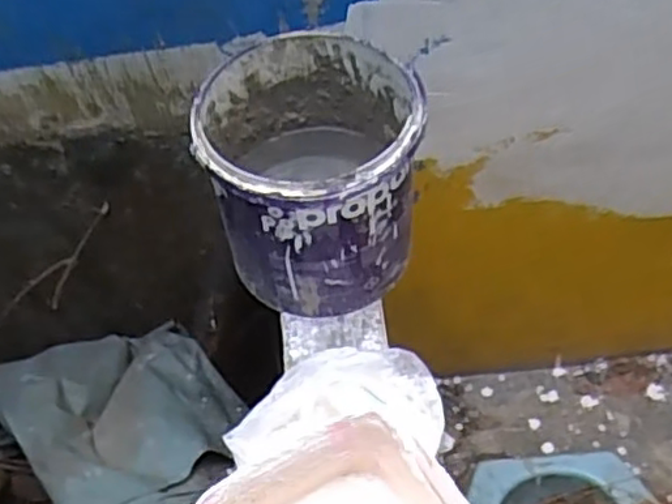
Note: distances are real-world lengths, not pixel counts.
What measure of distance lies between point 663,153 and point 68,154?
77.4 cm

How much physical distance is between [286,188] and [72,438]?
0.532 metres

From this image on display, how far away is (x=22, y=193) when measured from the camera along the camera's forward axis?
99.5 cm

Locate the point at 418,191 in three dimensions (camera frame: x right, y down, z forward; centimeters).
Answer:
(10.9, -8.1, 104.4)

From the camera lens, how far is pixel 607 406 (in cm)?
143.9

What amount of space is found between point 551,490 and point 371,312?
2.694 feet

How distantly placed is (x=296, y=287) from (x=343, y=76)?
199 mm

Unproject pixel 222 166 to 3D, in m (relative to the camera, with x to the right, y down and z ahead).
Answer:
(-0.087, -0.066, 0.597)

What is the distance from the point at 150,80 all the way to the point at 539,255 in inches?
27.56

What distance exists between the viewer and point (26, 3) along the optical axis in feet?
2.574

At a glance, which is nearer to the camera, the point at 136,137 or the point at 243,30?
the point at 243,30

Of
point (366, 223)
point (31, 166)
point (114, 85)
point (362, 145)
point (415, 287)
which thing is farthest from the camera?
point (415, 287)

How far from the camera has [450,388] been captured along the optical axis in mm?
1488

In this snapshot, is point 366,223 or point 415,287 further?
point 415,287

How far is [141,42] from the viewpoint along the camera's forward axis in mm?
828

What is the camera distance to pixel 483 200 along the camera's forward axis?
1.081 m

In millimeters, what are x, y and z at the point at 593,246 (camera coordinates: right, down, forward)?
(409, -9, 1260)

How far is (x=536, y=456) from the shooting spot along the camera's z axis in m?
1.386

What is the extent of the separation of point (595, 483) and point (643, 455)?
10.6 cm

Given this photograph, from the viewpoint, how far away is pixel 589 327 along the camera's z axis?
1408 millimetres

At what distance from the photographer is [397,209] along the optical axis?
2.127 ft

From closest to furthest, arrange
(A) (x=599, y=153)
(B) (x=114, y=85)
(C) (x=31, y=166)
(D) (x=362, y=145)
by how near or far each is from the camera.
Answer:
(D) (x=362, y=145) < (B) (x=114, y=85) < (C) (x=31, y=166) < (A) (x=599, y=153)
